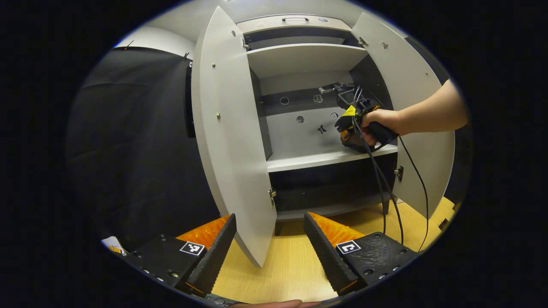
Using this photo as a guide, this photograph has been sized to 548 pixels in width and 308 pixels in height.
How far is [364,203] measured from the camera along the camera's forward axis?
41.4 centimetres

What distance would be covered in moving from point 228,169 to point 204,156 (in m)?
0.051

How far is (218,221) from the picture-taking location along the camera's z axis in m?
0.120

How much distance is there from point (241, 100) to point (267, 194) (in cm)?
30.4

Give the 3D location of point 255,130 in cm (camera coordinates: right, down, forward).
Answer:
(-4.8, -7.9, 36.9)

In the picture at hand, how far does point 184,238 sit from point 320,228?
12.0 cm

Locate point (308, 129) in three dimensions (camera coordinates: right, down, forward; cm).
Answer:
(15.9, -13.8, 60.1)

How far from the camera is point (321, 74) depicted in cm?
52.4

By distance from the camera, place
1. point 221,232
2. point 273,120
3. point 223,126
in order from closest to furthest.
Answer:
point 221,232 → point 223,126 → point 273,120

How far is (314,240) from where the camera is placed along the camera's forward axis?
10.0 centimetres

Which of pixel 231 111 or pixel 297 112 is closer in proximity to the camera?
pixel 231 111

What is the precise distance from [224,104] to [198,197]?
712 mm

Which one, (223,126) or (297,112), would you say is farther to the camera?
(297,112)

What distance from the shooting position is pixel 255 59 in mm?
386

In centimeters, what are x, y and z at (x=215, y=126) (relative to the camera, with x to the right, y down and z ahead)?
(-7.7, -4.4, 16.5)

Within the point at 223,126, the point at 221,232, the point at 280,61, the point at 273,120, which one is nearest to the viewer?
the point at 221,232

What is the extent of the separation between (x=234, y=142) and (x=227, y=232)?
160mm

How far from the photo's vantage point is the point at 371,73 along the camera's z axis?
0.352m

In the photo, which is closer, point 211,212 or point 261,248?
point 261,248

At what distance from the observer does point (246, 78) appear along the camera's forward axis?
1.051ft

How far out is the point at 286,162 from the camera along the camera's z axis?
443 mm

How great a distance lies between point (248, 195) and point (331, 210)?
1.178 ft

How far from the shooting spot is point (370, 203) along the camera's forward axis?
40.2 centimetres
